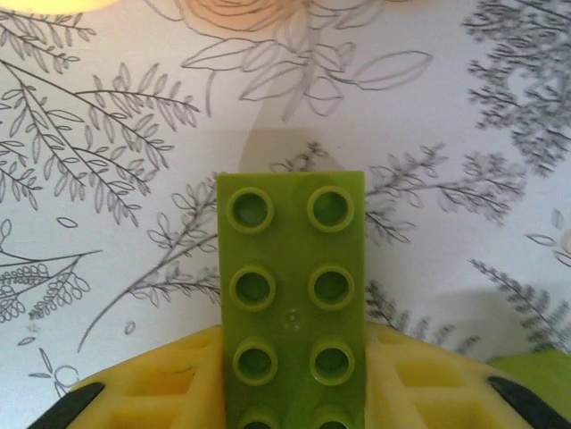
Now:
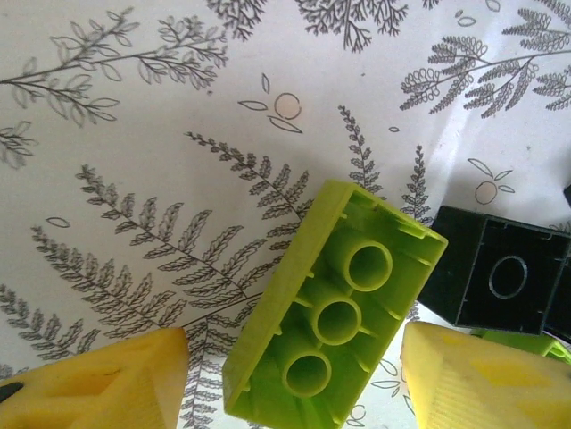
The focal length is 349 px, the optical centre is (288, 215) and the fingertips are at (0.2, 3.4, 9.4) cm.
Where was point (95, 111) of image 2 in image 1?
[394, 233]
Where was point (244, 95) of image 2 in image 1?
[534, 229]
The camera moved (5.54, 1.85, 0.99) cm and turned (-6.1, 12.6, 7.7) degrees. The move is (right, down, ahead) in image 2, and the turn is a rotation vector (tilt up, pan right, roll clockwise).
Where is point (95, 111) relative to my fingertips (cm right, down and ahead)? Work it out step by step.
In image 1: (394, 233)
Lens distortion: small
Without the rotation = (394, 233) rotated by (6.1, -12.6, -7.7) degrees = (313, 187)
Shift in x = 313 - 95 = 218 px
Pixels from centre = 313 - 288 = 25 px
Depth = (focal length · move right - pixels from centre · move ahead) / shift = (349 · 5.54 - 25 · 0.99) / 218 = (1933.46 - 24.75) / 218 = 1908.71 / 218 = 8.8 cm
Right of the camera = (x - centre x) · depth / focal length = (95 - 288) · 8.8 / 349 = -4.9 cm
Down from the camera = (y - centre y) · depth / focal length = (111 - 215) · 8.8 / 349 = -2.6 cm
From the fingertips = (right, down, depth) - fingertips = (-4.9, -2.6, 8.8) - (0.2, 3.4, 9.4) = (-5.1, -6.0, -0.6) cm
Between the fingers? no
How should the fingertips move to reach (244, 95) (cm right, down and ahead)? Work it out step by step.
In image 1: (534, 229)
Lens distortion: small
Without the rotation = (534, 229) rotated by (6.1, -12.6, -7.7) degrees = (432, 168)
Shift in x = 432 - 244 = 188 px
Pixels from centre = 432 - 288 = 144 px
Depth = (focal length · move right - pixels from centre · move ahead) / shift = (349 · 5.54 - 144 · 0.99) / 188 = (1933.46 - 142.56) / 188 = 1790.9 / 188 = 9.5 cm
Right of the camera = (x - centre x) · depth / focal length = (244 - 288) · 9.5 / 349 = -1.2 cm
Down from the camera = (y - centre y) · depth / focal length = (95 - 215) · 9.5 / 349 = -3.3 cm
From the fingertips = (right, down, depth) - fingertips = (-1.2, -3.3, 9.5) - (0.2, 3.4, 9.4) = (-1.4, -6.7, 0.1) cm
Between the fingers? no
